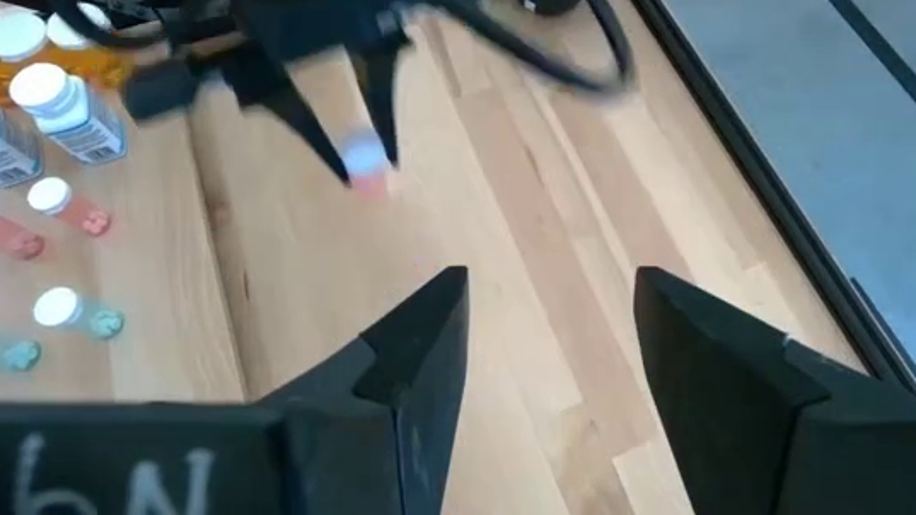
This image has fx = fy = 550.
Tell me which way, left or right, the TCP should go for the white cap located at (52, 191).
Answer:
left
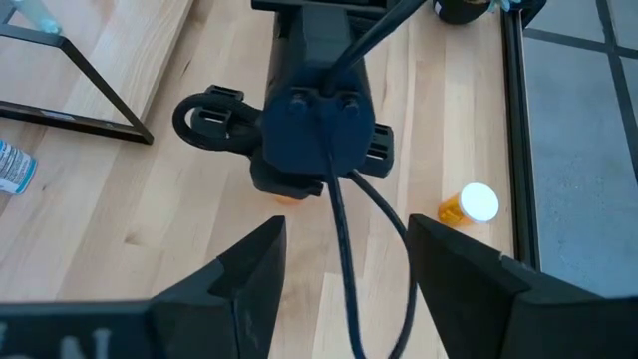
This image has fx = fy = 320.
Tell me which way, left or right, the TCP should go for the white bottle located at (18, 164).
Answer:
left
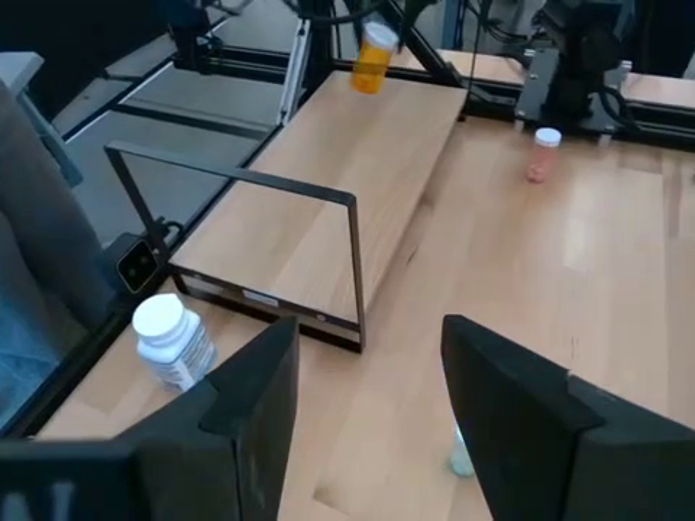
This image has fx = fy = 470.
Tell me which way, left or right, the TCP should go for the white round bottle cap located at (157, 316).
Answer:
left
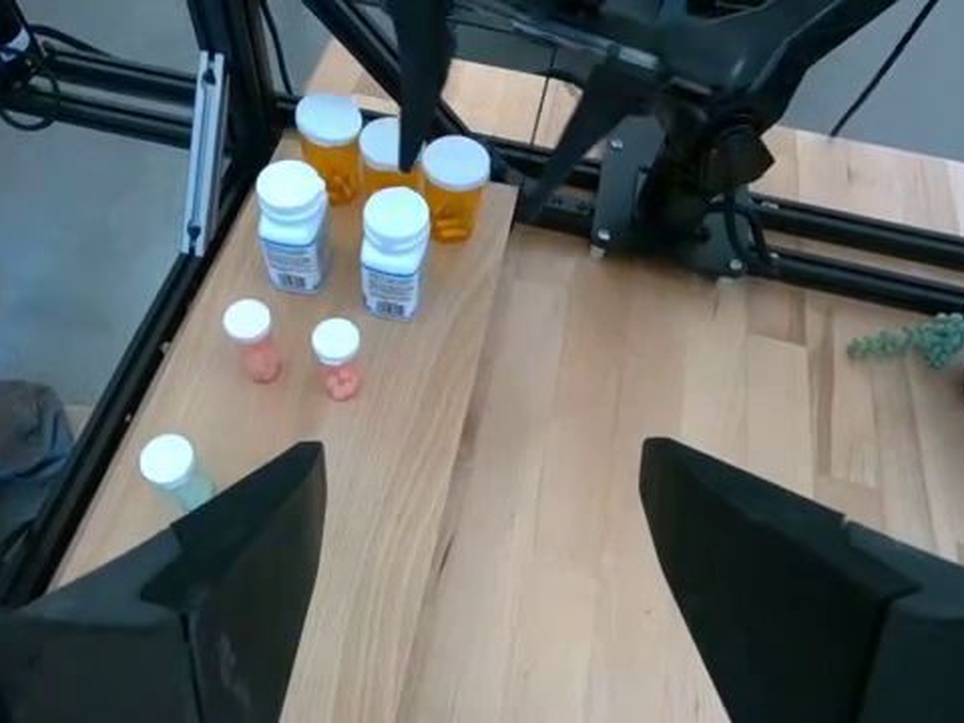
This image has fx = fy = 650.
Tell me which way, left or right, the TCP should go for the bottle located at (396, 211).
Answer:
left
